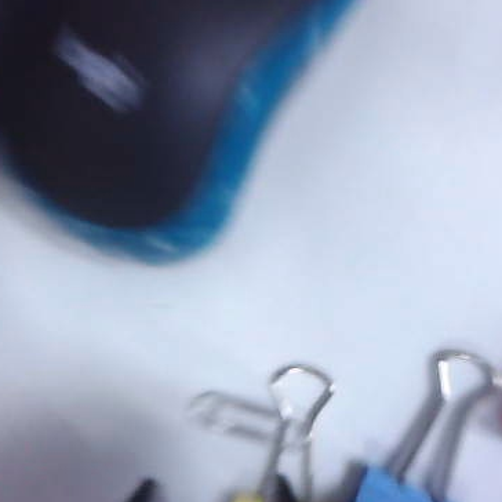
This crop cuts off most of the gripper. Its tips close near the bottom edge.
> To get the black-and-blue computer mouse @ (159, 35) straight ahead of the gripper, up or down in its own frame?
Move the gripper up.
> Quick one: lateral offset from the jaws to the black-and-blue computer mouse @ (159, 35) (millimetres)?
Maybe 11 millimetres left.
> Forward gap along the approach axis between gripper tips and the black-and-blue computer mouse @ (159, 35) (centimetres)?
About 4.3 centimetres, forward only.
